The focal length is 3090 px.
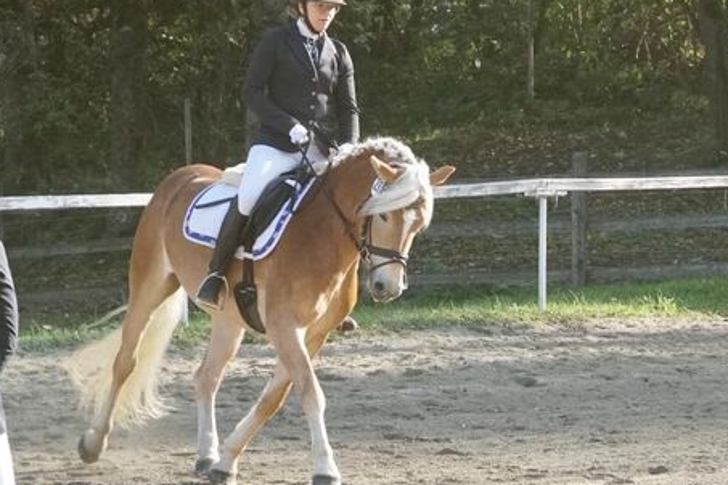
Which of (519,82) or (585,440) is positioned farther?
(519,82)

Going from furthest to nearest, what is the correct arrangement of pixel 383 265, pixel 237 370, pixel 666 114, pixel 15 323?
pixel 666 114 > pixel 237 370 > pixel 383 265 > pixel 15 323

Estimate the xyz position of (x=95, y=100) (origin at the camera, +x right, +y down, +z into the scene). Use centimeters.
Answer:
(-455, -241, 5242)

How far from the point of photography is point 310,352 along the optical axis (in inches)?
676

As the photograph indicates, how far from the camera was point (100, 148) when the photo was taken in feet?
172

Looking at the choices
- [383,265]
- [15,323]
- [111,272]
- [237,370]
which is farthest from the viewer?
[111,272]

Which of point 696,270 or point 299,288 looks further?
point 696,270

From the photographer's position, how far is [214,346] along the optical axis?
1808cm

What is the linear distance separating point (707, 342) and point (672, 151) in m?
25.6

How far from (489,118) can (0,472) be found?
1946 inches

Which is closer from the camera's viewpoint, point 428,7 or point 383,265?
point 383,265

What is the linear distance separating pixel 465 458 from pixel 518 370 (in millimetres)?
5810

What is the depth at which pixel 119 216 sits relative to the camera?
46.0 metres

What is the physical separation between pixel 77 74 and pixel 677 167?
10.5 m

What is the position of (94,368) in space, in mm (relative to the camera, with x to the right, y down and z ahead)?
(-1655, 773, 18974)

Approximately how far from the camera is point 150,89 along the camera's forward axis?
52537 millimetres

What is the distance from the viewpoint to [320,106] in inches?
682

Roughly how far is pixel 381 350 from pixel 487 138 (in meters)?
30.7

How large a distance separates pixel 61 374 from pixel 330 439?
462 centimetres

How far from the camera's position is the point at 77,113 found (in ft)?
167

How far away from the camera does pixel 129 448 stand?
18477 mm

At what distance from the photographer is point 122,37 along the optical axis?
46001mm

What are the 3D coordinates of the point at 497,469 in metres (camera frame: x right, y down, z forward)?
(0.72, 1.23, 16.74)
